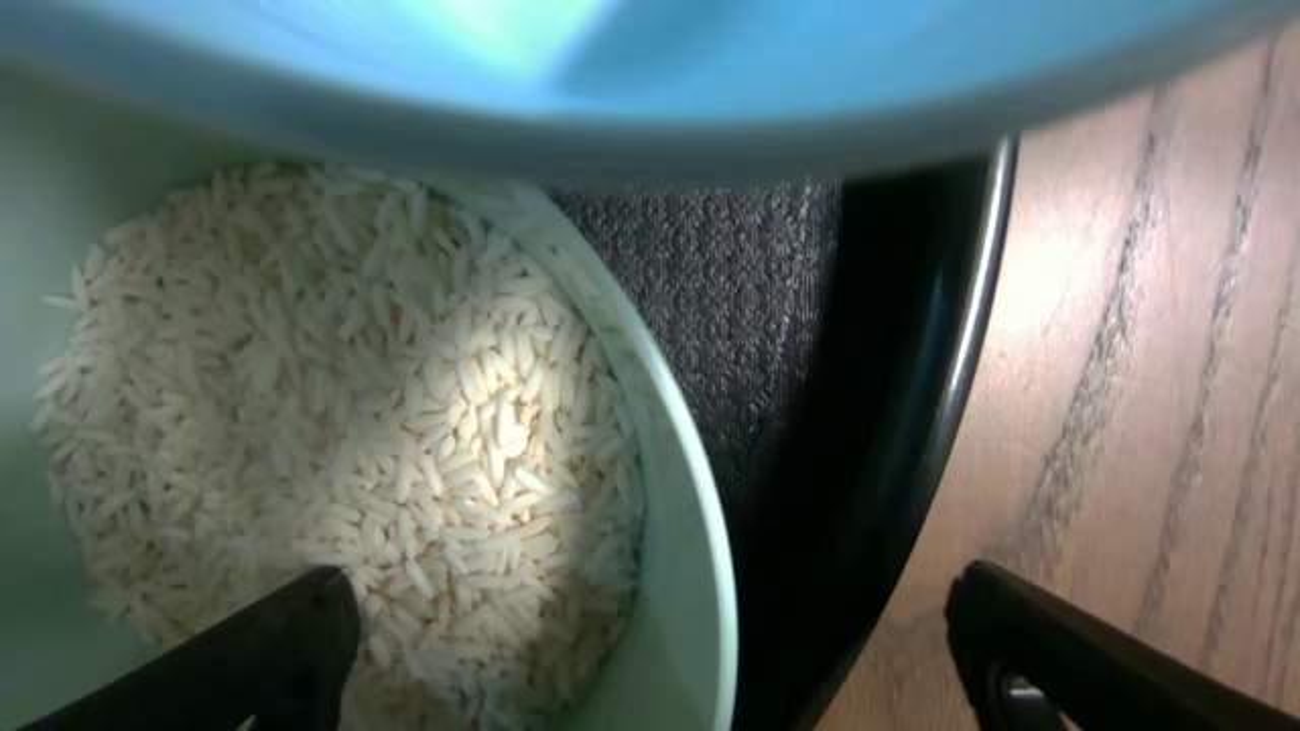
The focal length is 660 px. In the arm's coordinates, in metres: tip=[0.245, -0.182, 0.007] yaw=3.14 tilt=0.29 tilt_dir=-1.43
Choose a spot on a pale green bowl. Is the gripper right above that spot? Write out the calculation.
Pale green bowl: at (61, 212)
Where the gripper would land: (647, 599)
Offset right in the picture ≈ -0.081 m
Offset up in the picture ≈ 0.055 m
Picture right, in the arm's axes = (cos(yaw), sin(yaw)) = (cos(3.14), sin(3.14)) = (-1.000, 0.002)
Picture up, in the arm's axes = (-sin(yaw), cos(yaw)) = (-0.002, -1.000)
Move = offset right * picture right + offset up * picture up = -0.081 * (-1.000, 0.002) + 0.055 * (-0.002, -1.000) = (0.081, -0.055) m
New position = tip + move = (0.245, -0.182) + (0.081, -0.055) = (0.326, -0.237) m
Distance to move = sqrt(0.081^2 + (-0.055)^2) = 0.098 m
Lined up (within 0.02 m)? 0.098 >= 0.02, so no
